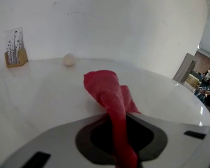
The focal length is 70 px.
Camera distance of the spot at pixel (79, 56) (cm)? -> 29.0 cm.
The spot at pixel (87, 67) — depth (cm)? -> 25.1 cm.
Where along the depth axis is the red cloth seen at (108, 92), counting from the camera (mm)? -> 99 mm.
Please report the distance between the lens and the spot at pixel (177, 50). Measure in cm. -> 45.1 cm.
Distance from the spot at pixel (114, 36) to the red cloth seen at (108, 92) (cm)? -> 28.1 cm.
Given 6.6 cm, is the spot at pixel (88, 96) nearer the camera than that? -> No.
